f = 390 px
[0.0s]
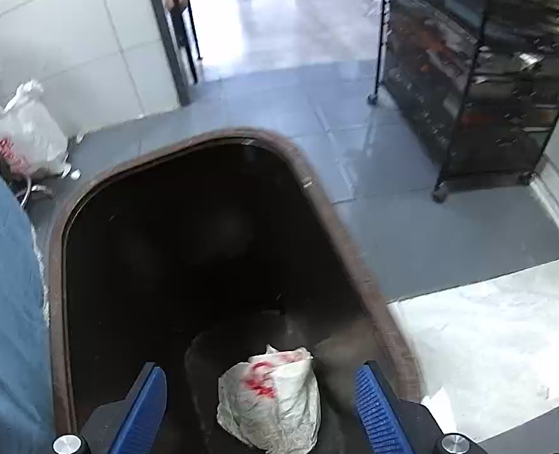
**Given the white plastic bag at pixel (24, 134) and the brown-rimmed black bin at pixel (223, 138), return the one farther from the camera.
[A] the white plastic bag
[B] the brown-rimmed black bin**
A

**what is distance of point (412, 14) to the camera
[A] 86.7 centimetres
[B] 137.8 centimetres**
A

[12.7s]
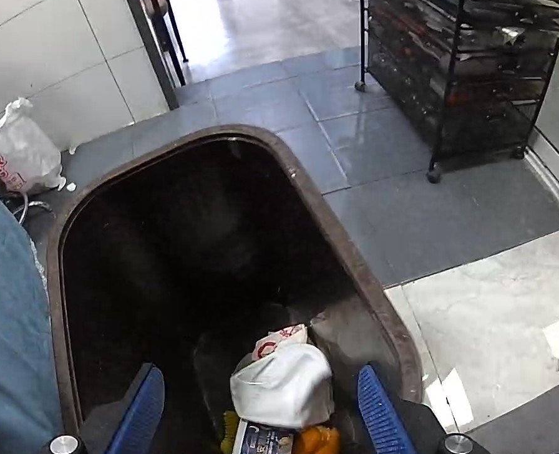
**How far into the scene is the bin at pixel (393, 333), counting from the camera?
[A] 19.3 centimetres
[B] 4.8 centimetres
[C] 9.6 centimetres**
A

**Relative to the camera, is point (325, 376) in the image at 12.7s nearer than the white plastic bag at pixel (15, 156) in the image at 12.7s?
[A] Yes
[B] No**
A

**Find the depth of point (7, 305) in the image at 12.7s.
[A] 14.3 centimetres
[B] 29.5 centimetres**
B

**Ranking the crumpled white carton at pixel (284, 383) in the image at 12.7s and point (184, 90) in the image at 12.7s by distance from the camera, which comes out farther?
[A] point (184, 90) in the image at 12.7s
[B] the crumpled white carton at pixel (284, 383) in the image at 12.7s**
A

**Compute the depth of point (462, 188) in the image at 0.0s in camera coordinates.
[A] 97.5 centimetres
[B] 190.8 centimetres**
A

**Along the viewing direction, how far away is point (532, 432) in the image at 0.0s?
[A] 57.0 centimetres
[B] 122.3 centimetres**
A

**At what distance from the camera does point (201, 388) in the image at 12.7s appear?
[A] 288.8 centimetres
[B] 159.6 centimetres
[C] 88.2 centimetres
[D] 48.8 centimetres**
D

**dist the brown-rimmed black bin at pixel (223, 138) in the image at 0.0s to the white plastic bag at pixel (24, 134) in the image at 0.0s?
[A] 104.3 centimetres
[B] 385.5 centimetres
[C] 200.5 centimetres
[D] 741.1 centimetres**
A

